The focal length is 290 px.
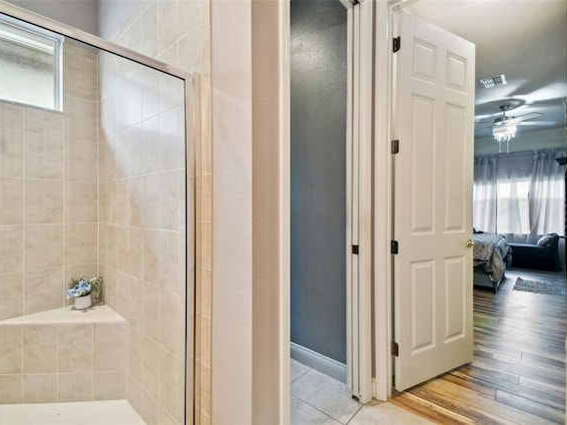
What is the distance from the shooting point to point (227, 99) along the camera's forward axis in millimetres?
1142

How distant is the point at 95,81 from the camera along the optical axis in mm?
2094

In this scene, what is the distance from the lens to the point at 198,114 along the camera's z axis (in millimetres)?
1224

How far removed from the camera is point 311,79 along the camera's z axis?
2.11 metres

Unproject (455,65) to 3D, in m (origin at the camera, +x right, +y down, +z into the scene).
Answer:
(1.24, -1.06, 2.02)

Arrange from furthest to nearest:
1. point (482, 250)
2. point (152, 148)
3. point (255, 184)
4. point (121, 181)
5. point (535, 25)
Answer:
1. point (482, 250)
2. point (535, 25)
3. point (121, 181)
4. point (152, 148)
5. point (255, 184)

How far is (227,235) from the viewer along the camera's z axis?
3.73 feet

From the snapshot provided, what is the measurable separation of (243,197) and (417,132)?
134cm

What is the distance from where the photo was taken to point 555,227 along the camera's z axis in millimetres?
5863

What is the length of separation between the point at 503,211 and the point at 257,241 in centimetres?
753

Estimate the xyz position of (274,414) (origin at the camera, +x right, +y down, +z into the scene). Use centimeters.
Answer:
(-4, 82, 116)

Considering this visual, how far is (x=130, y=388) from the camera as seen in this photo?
1.71m

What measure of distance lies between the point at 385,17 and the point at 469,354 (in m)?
2.42

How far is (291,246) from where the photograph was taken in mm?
2280

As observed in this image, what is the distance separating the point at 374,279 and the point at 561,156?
6.71 meters

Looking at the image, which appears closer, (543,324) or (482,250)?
(543,324)

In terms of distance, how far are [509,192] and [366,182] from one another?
264 inches

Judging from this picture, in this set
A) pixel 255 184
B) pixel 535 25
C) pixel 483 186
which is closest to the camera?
pixel 255 184

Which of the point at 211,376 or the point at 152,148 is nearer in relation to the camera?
the point at 211,376

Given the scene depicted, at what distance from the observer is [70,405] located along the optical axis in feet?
5.78

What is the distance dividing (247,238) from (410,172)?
4.02 feet

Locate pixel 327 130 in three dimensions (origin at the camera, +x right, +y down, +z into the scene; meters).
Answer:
(0.32, -0.58, 2.00)

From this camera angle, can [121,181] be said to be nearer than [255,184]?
No
